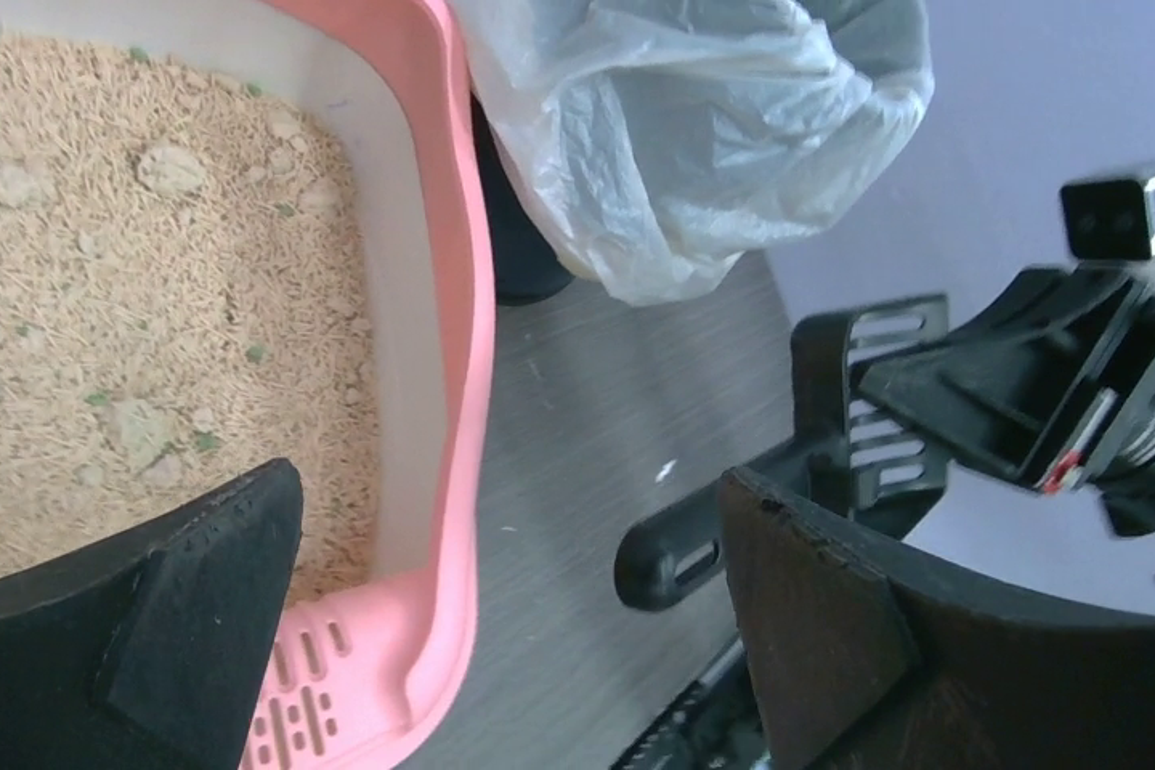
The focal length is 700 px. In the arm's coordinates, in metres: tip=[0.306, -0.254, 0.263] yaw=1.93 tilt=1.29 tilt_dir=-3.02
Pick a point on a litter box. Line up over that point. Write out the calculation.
Litter box: pixel (355, 56)
Going straight down, the gripper lands at: (199, 557)
Offset right in the image: about 0.018 m
Offset up in the image: about 0.245 m
Image right, in the arm's axes = (cos(yaw), sin(yaw)) = (cos(1.93), sin(1.93)) = (-0.352, 0.936)
Image up, in the arm's axes = (-sin(yaw), cos(yaw)) = (-0.936, -0.352)
Move = offset right * image right + offset up * image up = 0.018 * (-0.352, 0.936) + 0.245 * (-0.936, -0.352) = (-0.236, -0.069) m
Target = tip + move = (0.306, -0.254) + (-0.236, -0.069) = (0.070, -0.323) m
Length of the move = sqrt((-0.236)^2 + (-0.069)^2) = 0.246 m
Lined up before the move (within 0.02 m)? 0.246 >= 0.02, so no
